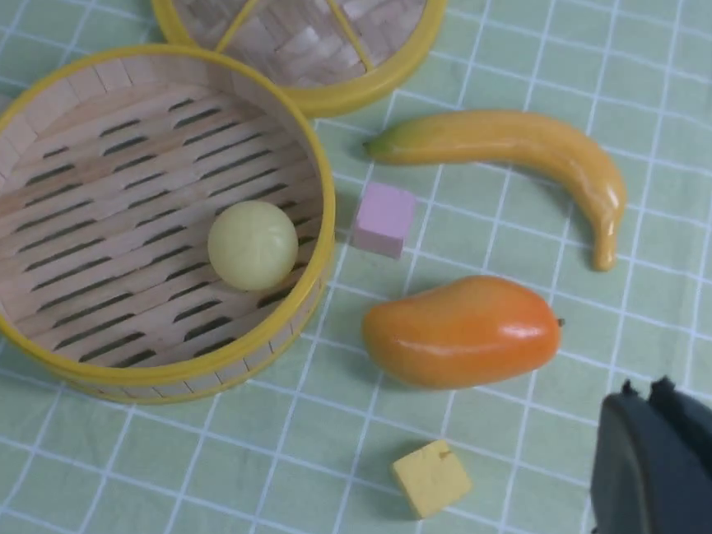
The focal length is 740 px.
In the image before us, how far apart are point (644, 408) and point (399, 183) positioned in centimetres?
42.8

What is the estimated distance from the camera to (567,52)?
1.851ft

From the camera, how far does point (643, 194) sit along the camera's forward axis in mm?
533

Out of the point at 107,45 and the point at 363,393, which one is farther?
the point at 107,45

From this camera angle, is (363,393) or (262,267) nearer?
(262,267)

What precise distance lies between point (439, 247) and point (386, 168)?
0.069m

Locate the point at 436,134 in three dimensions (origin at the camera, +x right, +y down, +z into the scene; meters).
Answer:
(0.055, -0.091, 0.510)

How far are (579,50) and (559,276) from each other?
7.04 inches

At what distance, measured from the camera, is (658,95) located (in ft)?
1.825

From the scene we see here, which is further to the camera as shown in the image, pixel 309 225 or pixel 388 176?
pixel 388 176

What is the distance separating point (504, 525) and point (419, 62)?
0.322 m

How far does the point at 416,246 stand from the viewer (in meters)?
0.516

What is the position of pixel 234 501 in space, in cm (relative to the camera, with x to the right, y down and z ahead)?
(-7.5, 14.5, 46.0)

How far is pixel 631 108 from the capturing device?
1.814 ft

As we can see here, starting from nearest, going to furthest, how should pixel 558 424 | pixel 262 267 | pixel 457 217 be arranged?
pixel 262 267
pixel 558 424
pixel 457 217

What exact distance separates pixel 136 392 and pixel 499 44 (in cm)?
36.2

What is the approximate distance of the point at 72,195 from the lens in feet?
1.600

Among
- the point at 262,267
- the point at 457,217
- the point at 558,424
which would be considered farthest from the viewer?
the point at 457,217

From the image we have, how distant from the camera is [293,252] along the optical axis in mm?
454

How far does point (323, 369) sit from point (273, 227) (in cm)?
10.3

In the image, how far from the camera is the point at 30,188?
48.6cm

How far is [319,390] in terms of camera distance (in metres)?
0.484

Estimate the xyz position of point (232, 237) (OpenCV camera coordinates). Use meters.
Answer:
(-0.074, -0.018, 0.446)
